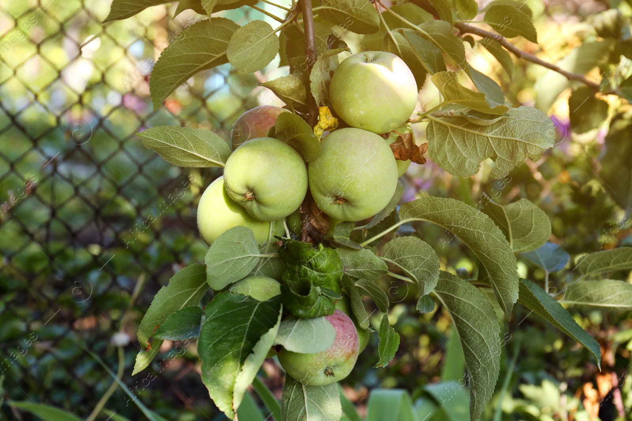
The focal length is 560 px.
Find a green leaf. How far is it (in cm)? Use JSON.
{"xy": [489, 142], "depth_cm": 40.4}
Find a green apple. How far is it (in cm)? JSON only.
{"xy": [352, 174], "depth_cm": 37.3}
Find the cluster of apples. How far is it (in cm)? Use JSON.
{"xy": [327, 180], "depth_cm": 38.0}
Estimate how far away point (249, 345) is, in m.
0.323
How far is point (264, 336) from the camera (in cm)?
32.0
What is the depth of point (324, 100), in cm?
40.7
